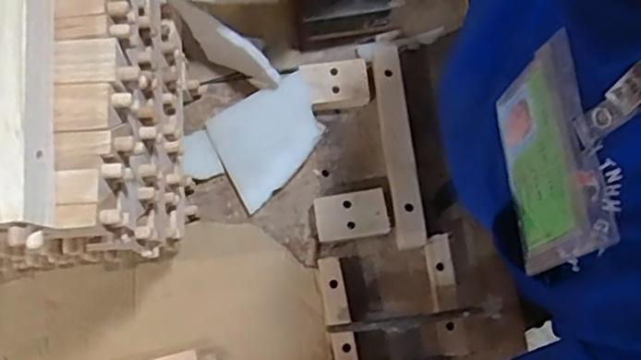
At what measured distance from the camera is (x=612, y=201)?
0.867 ft

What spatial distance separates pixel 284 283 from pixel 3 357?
0.32 metres

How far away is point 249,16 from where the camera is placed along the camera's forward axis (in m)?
0.72

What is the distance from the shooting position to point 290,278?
68.5 cm

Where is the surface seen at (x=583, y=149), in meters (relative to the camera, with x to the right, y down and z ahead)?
(0.117, -0.014, 0.275)

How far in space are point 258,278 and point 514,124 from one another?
1.357 ft

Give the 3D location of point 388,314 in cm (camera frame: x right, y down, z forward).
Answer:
(7.5, 14.8, 67.8)

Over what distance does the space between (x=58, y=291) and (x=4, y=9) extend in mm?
381

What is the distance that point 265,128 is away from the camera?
692 mm

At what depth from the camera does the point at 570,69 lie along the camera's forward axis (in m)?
0.28

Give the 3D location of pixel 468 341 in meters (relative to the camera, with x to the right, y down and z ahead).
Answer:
(0.160, 0.174, 0.663)

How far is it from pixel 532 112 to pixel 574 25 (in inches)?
2.10

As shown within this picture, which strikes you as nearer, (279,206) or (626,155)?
(626,155)

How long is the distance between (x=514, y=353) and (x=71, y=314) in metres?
0.49

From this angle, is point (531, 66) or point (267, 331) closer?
point (531, 66)

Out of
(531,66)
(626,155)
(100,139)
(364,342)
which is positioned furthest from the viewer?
(364,342)

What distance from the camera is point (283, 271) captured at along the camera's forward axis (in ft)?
2.25

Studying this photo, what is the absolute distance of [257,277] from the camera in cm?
68.4

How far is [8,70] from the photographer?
0.40 m

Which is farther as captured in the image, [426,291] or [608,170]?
[426,291]

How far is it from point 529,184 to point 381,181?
1.240ft

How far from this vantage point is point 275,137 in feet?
2.27

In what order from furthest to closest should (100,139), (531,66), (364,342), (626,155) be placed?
(364,342), (100,139), (531,66), (626,155)
